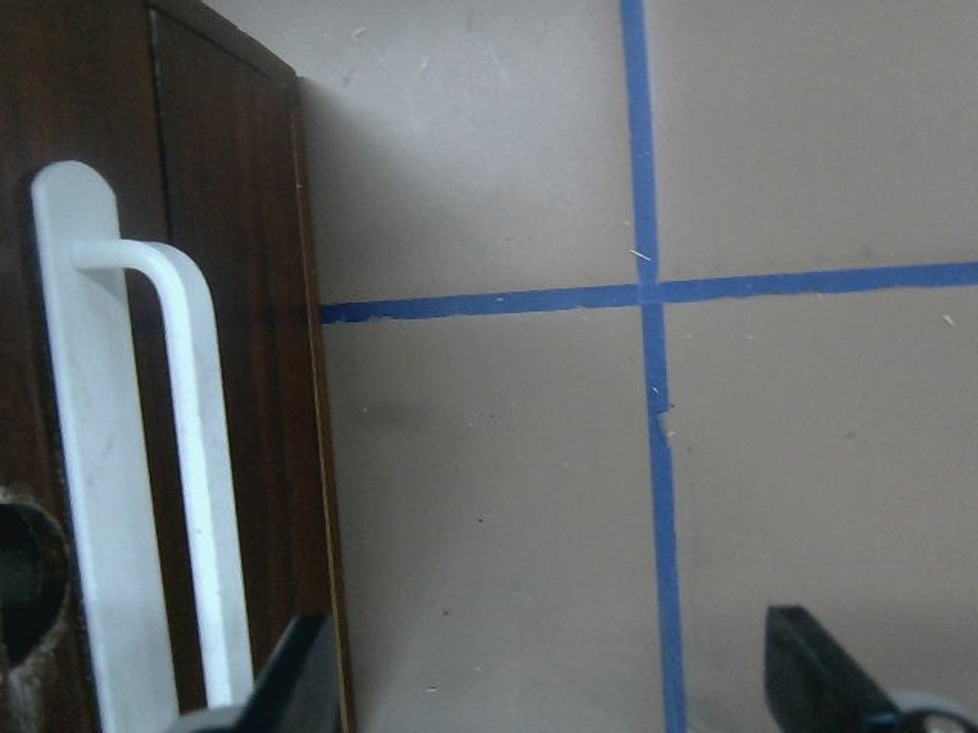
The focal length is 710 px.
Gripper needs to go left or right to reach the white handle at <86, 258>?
Should be left.
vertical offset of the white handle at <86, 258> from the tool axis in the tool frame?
You'd move 0.08 m up.
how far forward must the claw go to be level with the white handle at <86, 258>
Roughly 0.03 m ahead of the tips.
